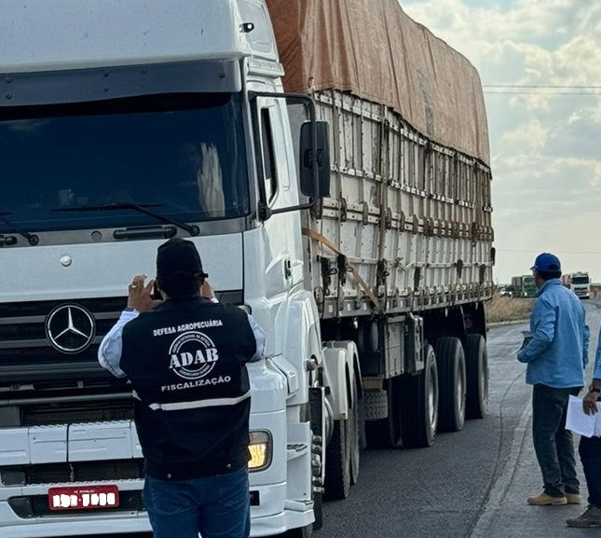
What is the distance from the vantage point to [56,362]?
9.04 metres

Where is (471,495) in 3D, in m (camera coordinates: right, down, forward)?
(1.31, 1.74, 12.67)

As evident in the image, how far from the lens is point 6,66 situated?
9.30m

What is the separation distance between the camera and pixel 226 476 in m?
6.52

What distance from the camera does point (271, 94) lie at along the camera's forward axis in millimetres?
9249

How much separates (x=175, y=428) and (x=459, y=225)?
1260 centimetres

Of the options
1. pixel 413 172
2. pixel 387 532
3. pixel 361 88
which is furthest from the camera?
pixel 413 172

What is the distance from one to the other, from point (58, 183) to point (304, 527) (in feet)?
8.70

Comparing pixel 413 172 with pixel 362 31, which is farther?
pixel 413 172

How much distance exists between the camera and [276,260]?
30.9 feet

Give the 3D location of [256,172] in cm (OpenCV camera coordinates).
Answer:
(-24, -54, 915)

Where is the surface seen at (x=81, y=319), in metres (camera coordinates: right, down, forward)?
(-1.20, 0.27, 9.00)

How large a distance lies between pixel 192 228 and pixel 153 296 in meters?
2.09

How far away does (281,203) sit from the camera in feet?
31.9

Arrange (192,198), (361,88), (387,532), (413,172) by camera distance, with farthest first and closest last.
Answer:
(413,172)
(361,88)
(387,532)
(192,198)

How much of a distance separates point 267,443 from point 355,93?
4.30 meters

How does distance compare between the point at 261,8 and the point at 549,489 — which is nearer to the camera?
the point at 261,8

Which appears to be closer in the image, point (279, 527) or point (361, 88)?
point (279, 527)

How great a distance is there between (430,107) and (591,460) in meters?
6.46

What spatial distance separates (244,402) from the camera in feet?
21.5

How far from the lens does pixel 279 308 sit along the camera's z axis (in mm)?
9372

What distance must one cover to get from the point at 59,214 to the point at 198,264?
108 inches

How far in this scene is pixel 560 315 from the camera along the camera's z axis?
11932 mm
